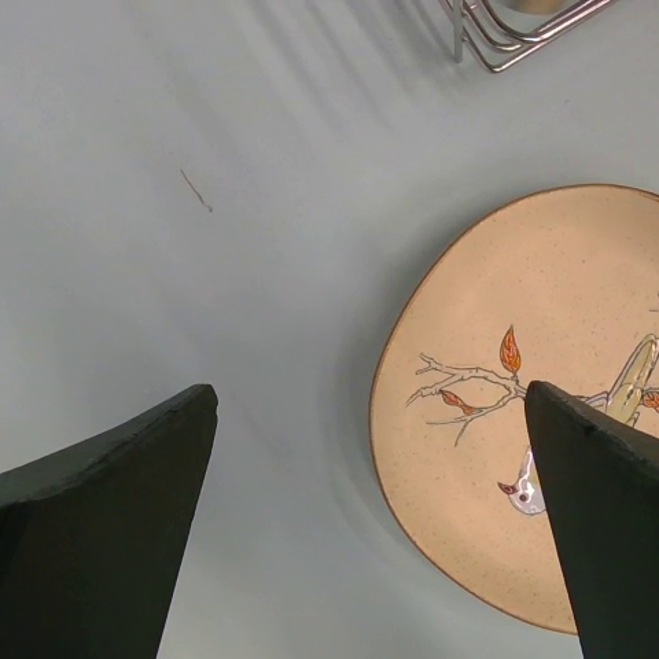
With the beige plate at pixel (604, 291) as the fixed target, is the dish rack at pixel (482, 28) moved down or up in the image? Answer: Down
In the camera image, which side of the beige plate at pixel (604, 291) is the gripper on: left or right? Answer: Left
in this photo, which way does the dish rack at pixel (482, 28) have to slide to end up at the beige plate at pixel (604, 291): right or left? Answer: Right
